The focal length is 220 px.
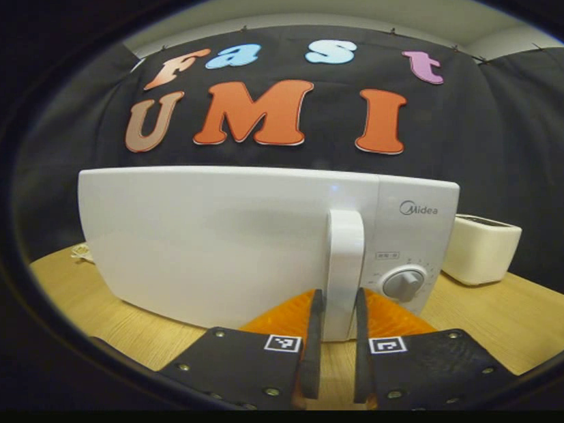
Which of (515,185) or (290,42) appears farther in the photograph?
(290,42)

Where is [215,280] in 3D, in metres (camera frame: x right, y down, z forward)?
(-0.061, 0.068, 0.178)

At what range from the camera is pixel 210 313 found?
7.61 inches

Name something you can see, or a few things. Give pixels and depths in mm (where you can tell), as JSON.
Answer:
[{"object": "round dial", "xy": [403, 284], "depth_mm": 152}, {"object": "upright white door handle", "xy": [345, 263], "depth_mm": 127}, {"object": "light wooden table", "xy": [511, 325]}, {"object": "white microwave oven", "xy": [224, 243], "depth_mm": 166}]

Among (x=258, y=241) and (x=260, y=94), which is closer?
(x=258, y=241)

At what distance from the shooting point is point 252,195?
0.501 feet

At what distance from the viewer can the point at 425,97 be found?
50.8cm

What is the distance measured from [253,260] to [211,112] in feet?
2.261

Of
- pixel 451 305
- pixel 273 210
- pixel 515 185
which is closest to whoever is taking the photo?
pixel 273 210

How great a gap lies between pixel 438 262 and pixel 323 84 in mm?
680

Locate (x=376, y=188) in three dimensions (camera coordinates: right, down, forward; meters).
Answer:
(0.066, -0.018, 0.142)

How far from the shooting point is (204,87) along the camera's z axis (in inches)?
26.07

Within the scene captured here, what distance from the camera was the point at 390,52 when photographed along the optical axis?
0.506m

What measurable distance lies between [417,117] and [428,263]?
60.8 cm

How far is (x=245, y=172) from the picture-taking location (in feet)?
0.491

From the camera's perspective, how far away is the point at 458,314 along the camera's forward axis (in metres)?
0.207

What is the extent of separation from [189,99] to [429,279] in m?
0.899

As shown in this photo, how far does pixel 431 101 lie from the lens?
1.658 ft
